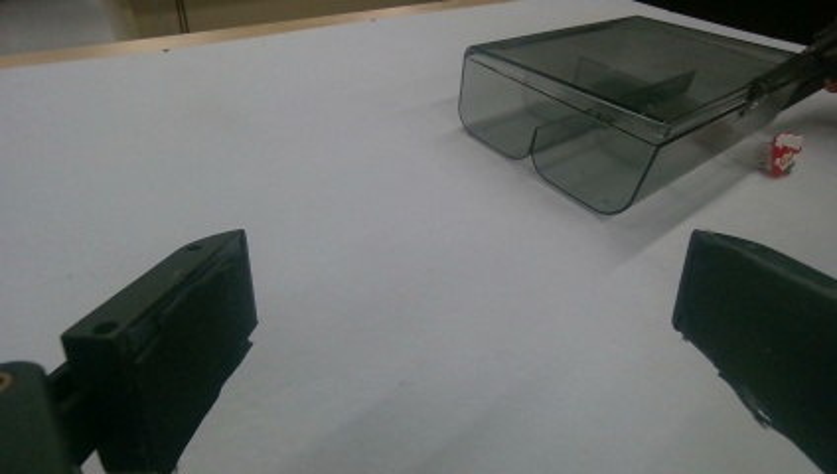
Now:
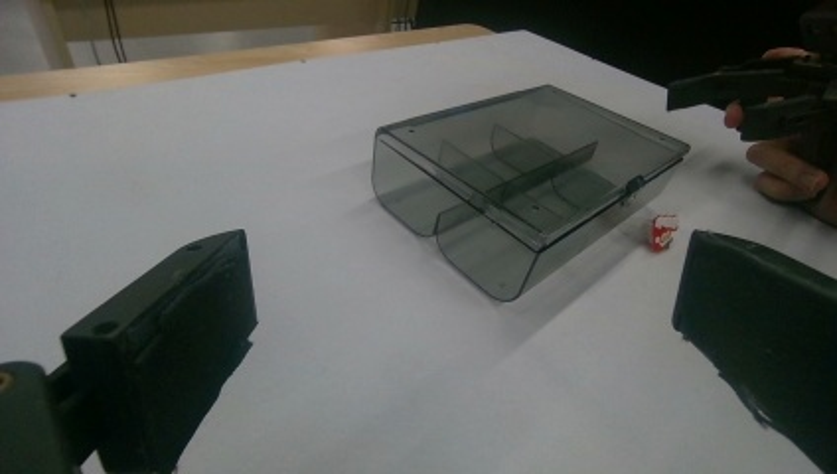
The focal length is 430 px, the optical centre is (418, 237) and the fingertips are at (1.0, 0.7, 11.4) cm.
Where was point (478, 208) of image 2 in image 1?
[586, 110]
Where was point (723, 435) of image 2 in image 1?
out of view
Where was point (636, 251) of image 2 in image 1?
[751, 176]
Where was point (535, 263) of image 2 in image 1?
[654, 159]
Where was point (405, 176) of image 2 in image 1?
[494, 105]
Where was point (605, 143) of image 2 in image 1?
[703, 70]
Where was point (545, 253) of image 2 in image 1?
[665, 151]
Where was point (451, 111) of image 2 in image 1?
[538, 36]
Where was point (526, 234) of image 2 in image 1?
[644, 126]
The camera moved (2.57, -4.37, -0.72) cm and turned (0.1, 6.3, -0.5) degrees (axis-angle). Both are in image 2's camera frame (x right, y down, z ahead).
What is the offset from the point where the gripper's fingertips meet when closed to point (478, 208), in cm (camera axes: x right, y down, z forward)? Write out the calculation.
Same point in image 1: (586, 110)
Lens distortion: small
Without the rotation = (586, 110) rotated by (-0.1, -6.3, 0.5) degrees = (535, 117)
Parallax in y = 117 - 208 = -91 px
Pixels from centre = 117 - 237 = -120 px
Depth = (focal length * move down - pixels from centre * move ahead) / parallax = (430 * (-4.37) - (-120) * (-0.72)) / (-91) = (-1879.1 - 86.4) / (-91) = -1965.5 / (-91) = 21.6 cm
Right of the camera = (x - centre x) * depth / focal length = (478 - 418) * 21.6 / 430 = 3.0 cm
Down from the camera = (y - centre y) * depth / focal length = (208 - 237) * 21.6 / 430 = -1.5 cm
Offset = (right, down, depth) - fingertips = (3.0, -1.5, 21.6) - (1.0, 0.7, 11.4) = (2.0, -2.2, 10.2) cm
Between the fingers? no
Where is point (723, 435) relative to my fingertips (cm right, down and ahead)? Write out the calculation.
Same point in image 1: out of view, so can't triangulate
Depth ~ 19.0 cm
Right of the camera ~ 13.6 cm
Down from the camera ~ 8.9 cm
Offset = (right, down, depth) - fingertips = (13.6, 8.9, 19.0) - (1.0, 0.7, 11.4) = (12.6, 8.2, 7.6) cm
Between the fingers? no
